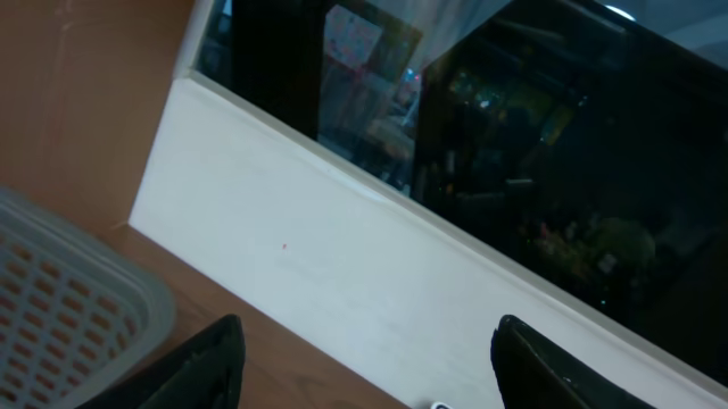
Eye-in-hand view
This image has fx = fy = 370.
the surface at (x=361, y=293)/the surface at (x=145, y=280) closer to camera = the surface at (x=145, y=280)
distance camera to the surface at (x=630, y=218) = 65.0 cm
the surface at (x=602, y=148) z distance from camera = 63.1 cm
